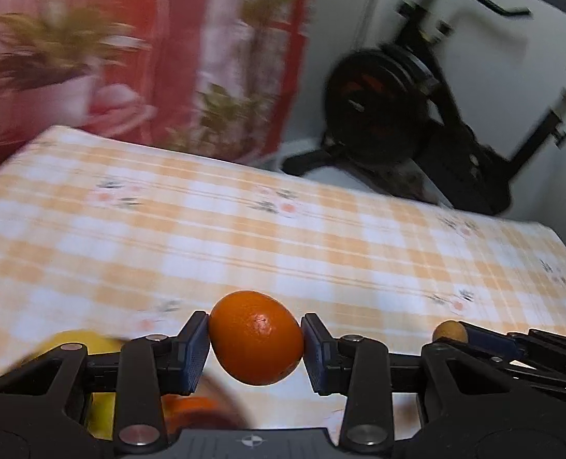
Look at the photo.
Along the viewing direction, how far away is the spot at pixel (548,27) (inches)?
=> It's roughly 40 in from the lens.
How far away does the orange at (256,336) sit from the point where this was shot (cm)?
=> The depth is 13 cm.
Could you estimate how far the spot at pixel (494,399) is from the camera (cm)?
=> It's about 7 cm away.
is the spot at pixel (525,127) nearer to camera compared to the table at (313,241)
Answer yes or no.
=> no
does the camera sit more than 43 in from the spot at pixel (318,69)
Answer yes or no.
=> yes
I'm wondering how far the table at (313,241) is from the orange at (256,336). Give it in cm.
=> Straight line: 29 cm.
